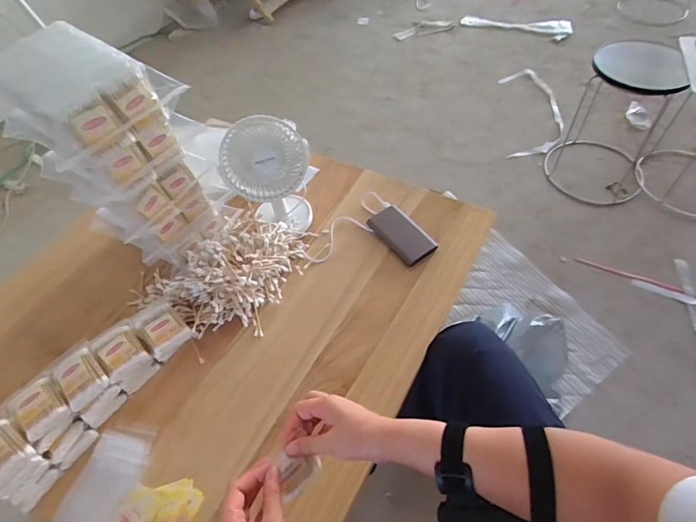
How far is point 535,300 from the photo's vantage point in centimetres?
122.6

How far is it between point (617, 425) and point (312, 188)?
3.216ft

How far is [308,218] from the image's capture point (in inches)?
32.84

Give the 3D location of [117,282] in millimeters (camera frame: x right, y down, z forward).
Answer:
(-424, 39, 809)

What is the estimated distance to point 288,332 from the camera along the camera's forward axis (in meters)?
0.701

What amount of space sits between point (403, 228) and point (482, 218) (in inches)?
5.99

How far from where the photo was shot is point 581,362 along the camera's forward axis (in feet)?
3.547

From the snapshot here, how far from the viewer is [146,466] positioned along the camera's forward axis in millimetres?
598

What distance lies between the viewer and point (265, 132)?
0.706 meters

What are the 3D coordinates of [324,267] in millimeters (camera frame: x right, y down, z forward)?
(-41, 11, 770)

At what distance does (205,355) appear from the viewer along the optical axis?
692mm

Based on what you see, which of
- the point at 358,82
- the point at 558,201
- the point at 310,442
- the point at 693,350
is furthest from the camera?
the point at 358,82

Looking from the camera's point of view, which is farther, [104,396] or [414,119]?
[414,119]

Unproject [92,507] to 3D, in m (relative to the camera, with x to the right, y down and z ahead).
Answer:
(-0.330, 0.320, 0.570)

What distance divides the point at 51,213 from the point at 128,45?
1.199m

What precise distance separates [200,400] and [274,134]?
1.429 feet

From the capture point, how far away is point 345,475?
0.562 m

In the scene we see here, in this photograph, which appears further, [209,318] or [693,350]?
[693,350]

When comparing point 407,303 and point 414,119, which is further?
point 414,119

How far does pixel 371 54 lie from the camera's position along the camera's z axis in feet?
6.964

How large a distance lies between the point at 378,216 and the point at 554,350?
51.5 centimetres

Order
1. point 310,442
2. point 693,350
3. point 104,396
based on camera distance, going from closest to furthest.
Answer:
point 310,442 < point 104,396 < point 693,350

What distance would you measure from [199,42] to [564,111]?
1.915m
